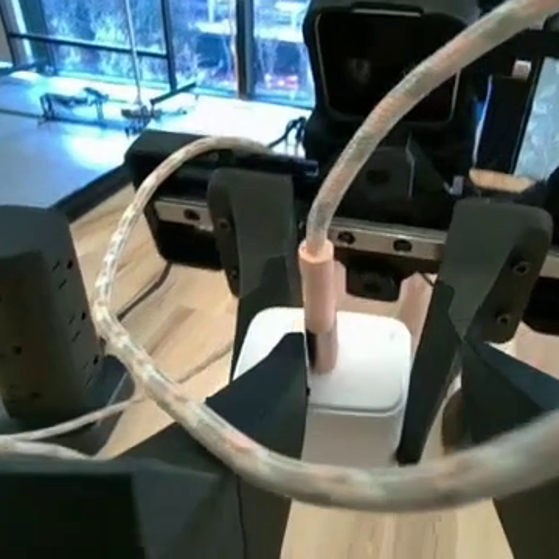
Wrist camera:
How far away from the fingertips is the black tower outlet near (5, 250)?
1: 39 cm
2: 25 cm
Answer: 2
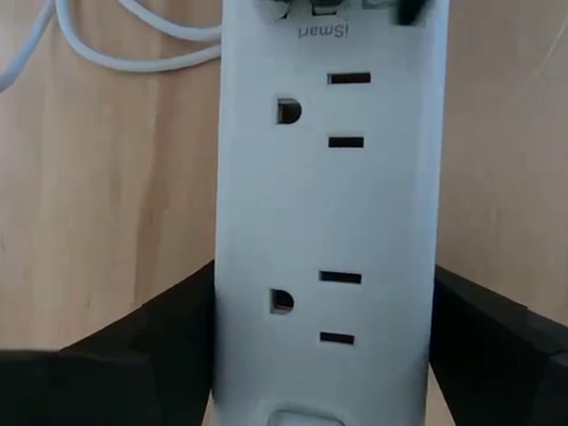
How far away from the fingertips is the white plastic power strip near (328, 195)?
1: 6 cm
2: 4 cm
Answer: 2
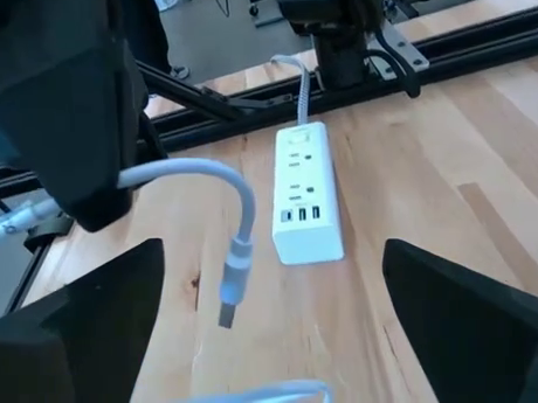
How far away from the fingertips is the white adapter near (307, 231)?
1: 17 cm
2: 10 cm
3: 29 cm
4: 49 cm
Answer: 1
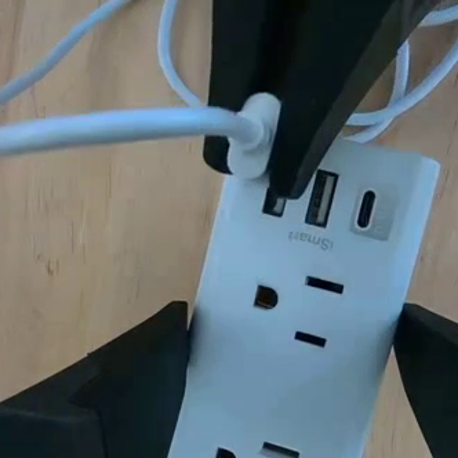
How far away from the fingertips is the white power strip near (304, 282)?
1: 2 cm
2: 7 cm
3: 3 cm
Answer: 1
